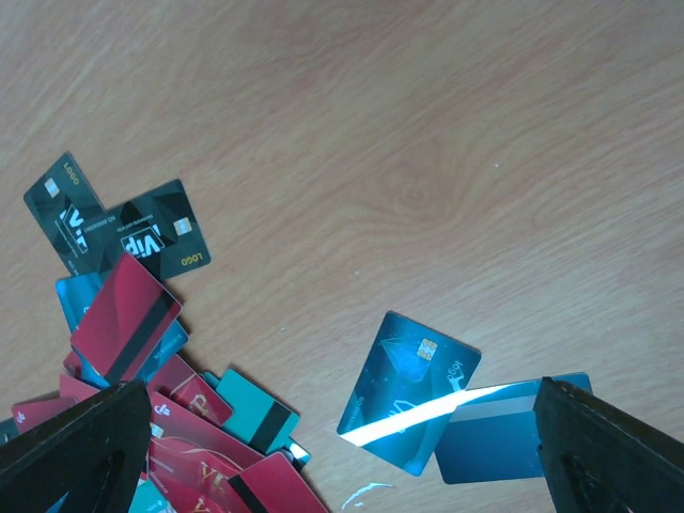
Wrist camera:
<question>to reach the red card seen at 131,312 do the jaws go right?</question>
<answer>no</answer>
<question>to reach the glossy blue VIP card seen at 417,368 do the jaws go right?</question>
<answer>yes</answer>
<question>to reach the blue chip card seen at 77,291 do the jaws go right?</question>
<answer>no</answer>
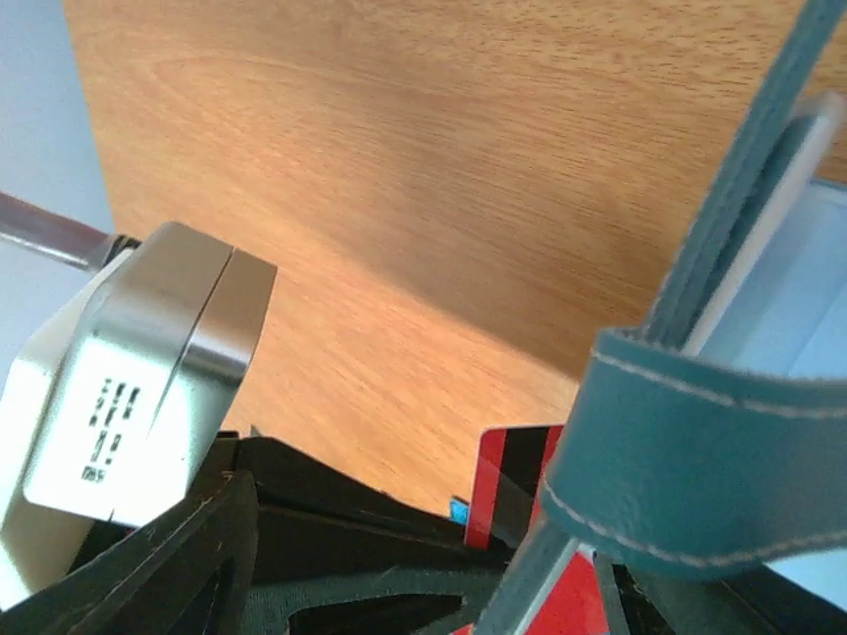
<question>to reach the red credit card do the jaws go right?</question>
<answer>yes</answer>
